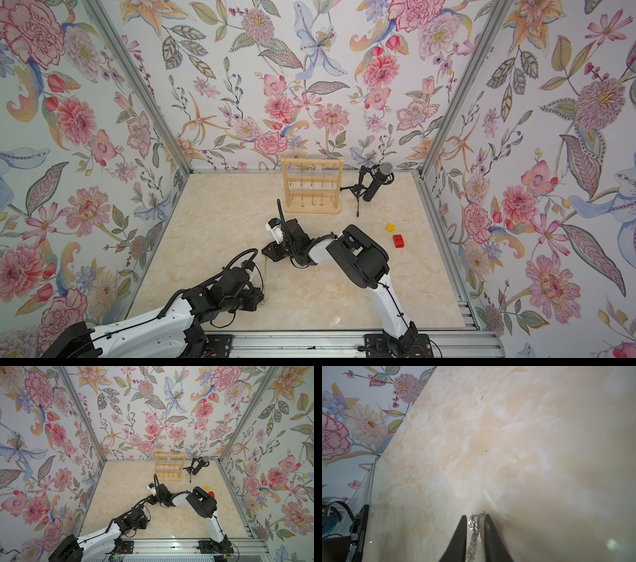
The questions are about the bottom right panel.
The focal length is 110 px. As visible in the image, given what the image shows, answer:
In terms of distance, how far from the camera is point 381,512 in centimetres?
24.2

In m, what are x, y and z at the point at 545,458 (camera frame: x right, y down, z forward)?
(0.055, -0.001, 0.087)

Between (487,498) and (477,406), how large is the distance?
0.122 metres

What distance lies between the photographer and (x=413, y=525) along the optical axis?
0.160 metres

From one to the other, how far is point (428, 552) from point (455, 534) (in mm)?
84

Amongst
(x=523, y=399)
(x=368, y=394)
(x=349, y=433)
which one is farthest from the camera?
(x=349, y=433)

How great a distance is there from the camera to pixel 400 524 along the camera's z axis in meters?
0.181

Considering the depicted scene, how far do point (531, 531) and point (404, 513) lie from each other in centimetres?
19.6

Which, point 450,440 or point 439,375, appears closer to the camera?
point 450,440

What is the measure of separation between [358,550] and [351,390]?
0.412 metres

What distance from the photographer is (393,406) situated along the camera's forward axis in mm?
404

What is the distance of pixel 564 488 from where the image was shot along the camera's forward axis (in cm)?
7.5

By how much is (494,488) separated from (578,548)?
6.2cm

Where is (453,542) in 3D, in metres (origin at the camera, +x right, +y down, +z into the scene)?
(-0.014, 0.048, 0.069)

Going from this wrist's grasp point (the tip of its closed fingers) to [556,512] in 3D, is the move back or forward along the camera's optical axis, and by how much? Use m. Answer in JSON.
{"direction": "back", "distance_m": 0.022}

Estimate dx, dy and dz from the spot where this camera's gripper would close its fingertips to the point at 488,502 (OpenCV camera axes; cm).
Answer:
(1.2, -1.3, 0.8)

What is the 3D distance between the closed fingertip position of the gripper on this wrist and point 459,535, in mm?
24

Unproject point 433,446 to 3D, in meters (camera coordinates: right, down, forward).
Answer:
(-0.076, -0.023, 0.200)

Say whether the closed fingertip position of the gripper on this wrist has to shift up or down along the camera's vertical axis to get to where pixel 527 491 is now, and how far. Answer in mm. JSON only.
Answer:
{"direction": "up", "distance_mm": 28}

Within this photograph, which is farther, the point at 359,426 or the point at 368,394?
the point at 359,426

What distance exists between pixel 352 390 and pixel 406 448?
0.272 metres

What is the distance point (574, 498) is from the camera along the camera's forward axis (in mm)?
70

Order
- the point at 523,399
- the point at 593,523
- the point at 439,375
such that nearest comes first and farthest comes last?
1. the point at 593,523
2. the point at 523,399
3. the point at 439,375

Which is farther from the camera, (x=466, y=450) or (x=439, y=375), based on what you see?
(x=439, y=375)

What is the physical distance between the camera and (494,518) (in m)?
0.095

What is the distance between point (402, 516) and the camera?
0.184 meters

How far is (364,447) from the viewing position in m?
0.423
